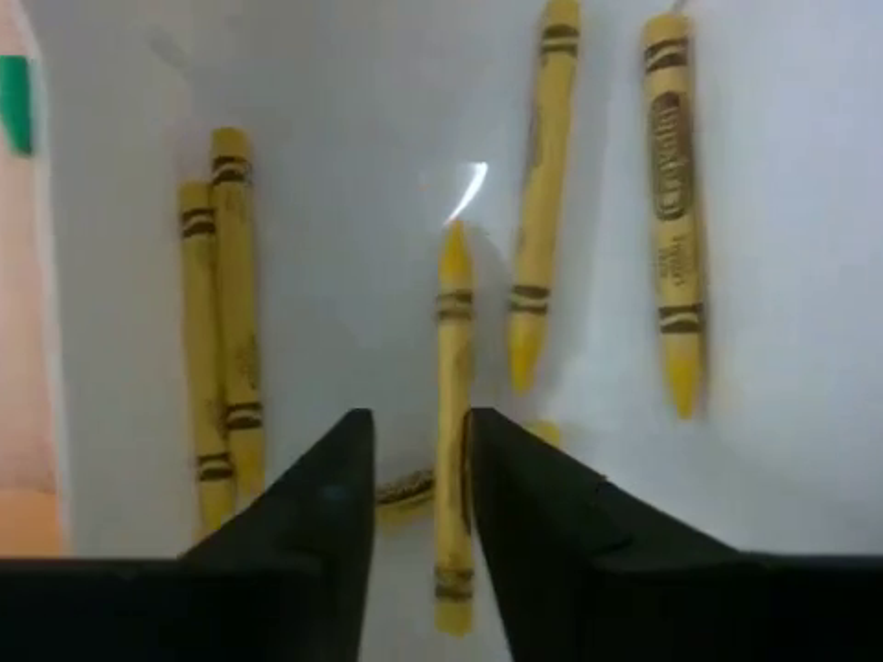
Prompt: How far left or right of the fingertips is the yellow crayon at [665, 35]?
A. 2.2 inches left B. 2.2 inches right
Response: B

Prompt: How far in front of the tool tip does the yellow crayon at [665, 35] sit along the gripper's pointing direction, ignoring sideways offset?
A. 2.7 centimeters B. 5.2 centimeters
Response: B

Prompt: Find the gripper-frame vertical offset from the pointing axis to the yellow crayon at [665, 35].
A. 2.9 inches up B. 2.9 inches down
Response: A

